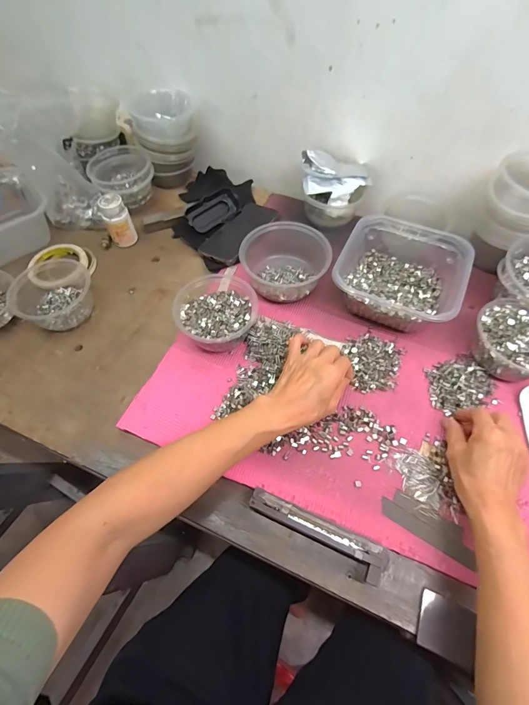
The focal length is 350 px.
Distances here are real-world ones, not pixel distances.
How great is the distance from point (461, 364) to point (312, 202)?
35.9 cm

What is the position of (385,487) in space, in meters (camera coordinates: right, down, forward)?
(0.142, 0.158, 0.415)

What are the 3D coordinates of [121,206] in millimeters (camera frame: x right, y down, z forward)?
(-241, -246, 595)

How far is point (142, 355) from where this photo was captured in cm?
51.7

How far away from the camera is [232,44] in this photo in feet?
1.873

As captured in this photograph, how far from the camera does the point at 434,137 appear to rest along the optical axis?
1.845 feet

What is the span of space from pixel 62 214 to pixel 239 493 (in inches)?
23.43

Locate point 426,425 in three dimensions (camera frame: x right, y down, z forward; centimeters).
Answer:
(20.9, 9.4, 45.3)

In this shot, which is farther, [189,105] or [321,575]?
[189,105]

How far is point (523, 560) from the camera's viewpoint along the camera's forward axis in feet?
1.039

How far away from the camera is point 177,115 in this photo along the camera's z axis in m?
0.655

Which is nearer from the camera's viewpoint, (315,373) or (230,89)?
(315,373)

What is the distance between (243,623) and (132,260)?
0.614m

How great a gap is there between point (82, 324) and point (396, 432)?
48.6 cm

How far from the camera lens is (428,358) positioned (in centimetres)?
50.7

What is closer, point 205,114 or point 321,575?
point 321,575

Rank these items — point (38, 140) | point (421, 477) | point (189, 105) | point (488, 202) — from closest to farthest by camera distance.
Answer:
point (421, 477)
point (488, 202)
point (38, 140)
point (189, 105)

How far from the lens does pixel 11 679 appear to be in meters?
0.209

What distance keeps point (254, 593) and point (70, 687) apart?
0.531 metres

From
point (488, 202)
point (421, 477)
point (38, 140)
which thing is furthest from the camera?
point (38, 140)

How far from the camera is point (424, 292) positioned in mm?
548

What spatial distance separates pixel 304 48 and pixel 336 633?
2.817 feet

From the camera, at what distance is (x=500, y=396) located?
18.56 inches
